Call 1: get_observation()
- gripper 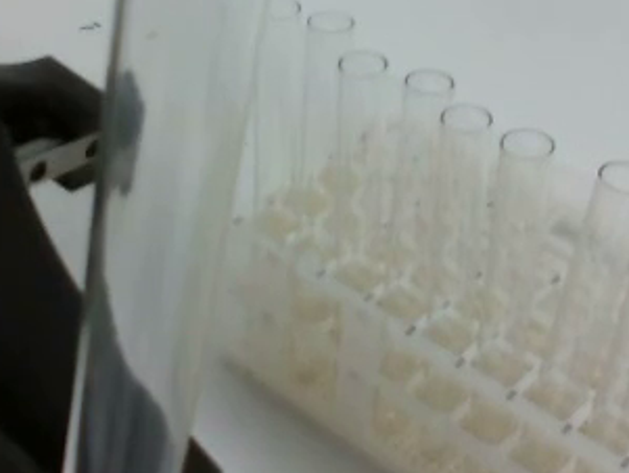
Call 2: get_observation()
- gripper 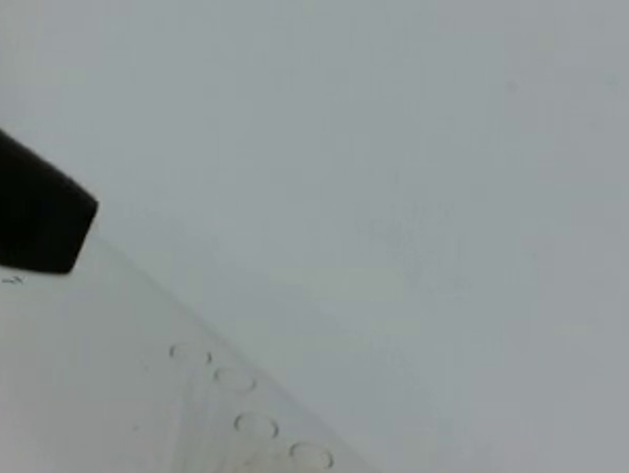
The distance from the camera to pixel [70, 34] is 28.2 inches.
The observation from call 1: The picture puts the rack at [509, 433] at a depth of 15.9 inches.
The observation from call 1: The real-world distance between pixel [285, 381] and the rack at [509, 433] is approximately 3.6 inches.
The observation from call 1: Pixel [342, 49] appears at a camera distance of 16.6 inches.
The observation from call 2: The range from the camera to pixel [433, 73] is 22.4 inches.
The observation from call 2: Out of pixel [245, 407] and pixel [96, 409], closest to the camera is pixel [245, 407].
